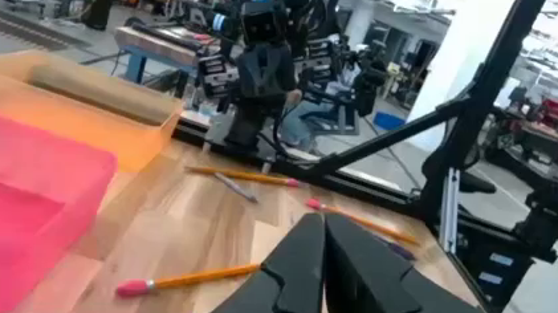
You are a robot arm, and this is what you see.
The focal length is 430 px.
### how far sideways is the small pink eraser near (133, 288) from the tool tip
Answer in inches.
5.6 to the left

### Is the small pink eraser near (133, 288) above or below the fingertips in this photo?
below

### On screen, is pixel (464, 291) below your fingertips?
yes

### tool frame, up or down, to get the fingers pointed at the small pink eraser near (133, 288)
down

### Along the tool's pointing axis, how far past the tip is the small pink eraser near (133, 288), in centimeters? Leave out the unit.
20.2

